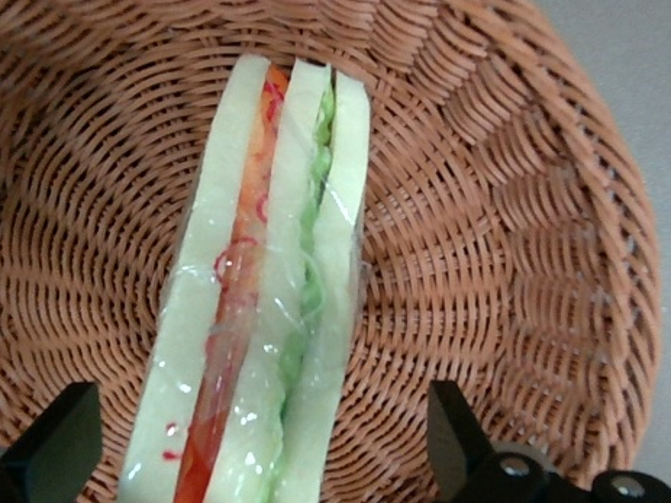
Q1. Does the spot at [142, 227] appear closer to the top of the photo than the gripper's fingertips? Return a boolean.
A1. True

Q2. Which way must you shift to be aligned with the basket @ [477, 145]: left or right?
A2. Right

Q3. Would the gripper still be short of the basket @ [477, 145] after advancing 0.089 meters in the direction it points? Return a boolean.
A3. False

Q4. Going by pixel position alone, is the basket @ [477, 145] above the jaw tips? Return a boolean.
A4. True

